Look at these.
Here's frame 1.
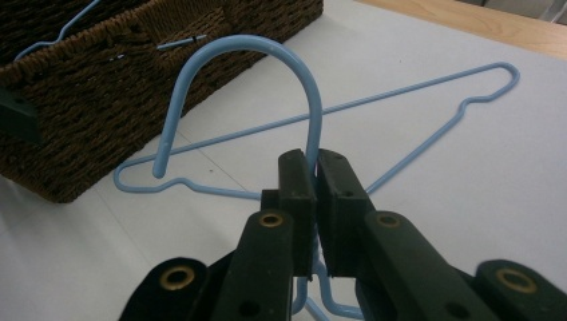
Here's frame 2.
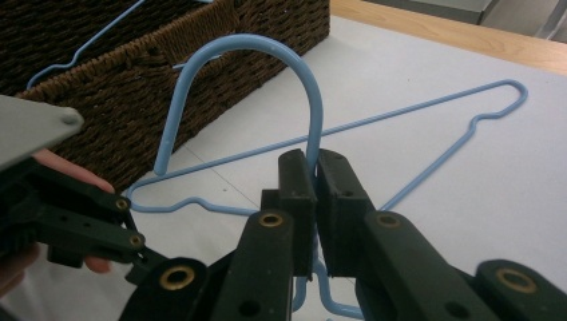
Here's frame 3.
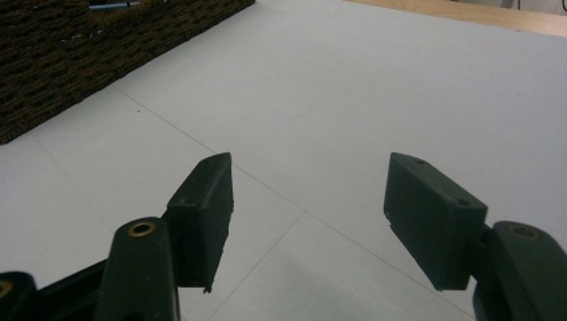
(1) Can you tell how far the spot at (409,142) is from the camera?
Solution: Approximately 0.218 m.
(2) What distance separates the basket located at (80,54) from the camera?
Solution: Approximately 0.299 m.
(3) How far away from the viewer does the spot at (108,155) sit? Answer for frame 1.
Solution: Approximately 0.266 m.
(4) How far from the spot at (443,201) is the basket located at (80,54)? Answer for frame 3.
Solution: Approximately 0.358 m.
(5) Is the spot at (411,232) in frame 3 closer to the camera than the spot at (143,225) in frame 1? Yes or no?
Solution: Yes.
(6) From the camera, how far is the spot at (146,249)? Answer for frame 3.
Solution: Approximately 0.061 m.
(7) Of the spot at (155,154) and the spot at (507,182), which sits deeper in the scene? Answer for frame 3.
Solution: The spot at (155,154).
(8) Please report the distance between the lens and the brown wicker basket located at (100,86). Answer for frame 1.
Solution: Approximately 0.230 m.
